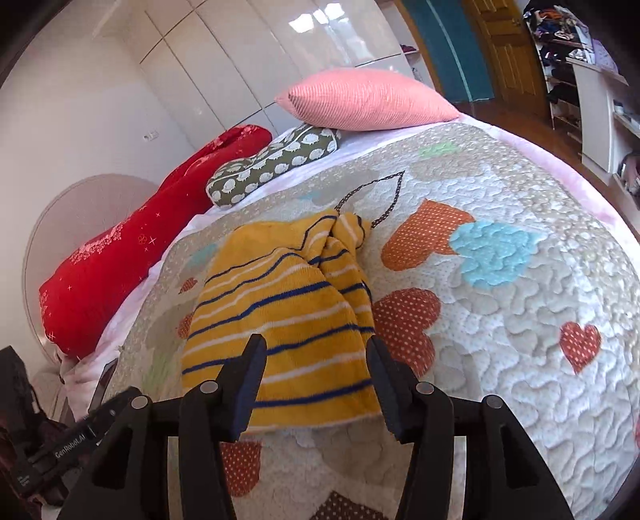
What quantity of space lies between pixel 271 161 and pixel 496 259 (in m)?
0.593

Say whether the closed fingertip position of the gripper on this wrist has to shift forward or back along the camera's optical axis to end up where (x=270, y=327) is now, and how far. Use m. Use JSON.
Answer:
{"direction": "forward", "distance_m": 0.056}

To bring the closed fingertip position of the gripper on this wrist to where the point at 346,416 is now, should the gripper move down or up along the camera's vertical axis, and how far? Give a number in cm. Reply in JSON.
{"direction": "down", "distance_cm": 5.0}

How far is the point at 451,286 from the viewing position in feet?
0.624

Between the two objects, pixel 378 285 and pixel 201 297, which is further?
pixel 201 297

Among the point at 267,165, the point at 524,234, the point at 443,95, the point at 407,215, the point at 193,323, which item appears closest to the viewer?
the point at 524,234

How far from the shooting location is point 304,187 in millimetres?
498

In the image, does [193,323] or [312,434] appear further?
[193,323]

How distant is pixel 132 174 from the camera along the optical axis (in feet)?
4.607

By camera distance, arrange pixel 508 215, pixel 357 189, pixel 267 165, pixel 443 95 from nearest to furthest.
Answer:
pixel 508 215
pixel 357 189
pixel 267 165
pixel 443 95

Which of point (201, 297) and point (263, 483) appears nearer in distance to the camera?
point (263, 483)

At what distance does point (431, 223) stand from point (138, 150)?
7.300 feet

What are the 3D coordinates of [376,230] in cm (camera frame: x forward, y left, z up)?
(29.6, -7.6, 5.7)

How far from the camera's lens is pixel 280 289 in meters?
0.194

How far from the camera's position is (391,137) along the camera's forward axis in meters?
0.506

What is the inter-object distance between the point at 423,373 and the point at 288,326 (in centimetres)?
10.7

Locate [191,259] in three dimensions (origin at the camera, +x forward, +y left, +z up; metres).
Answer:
(0.542, 0.300, 0.039)

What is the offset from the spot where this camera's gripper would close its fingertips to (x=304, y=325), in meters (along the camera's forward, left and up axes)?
(0.046, 0.009, 0.001)

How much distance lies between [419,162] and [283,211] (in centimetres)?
25.9

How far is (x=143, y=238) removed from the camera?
644mm

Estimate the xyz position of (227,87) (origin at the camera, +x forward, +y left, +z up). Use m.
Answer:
(1.571, 0.769, 1.645)

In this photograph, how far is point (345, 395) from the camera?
137 mm

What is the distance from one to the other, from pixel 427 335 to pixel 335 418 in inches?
3.76

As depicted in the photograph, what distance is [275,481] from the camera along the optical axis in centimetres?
14.0

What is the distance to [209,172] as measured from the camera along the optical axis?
82.4 cm

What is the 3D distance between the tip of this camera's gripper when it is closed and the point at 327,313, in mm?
47

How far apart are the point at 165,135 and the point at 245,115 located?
0.791 m
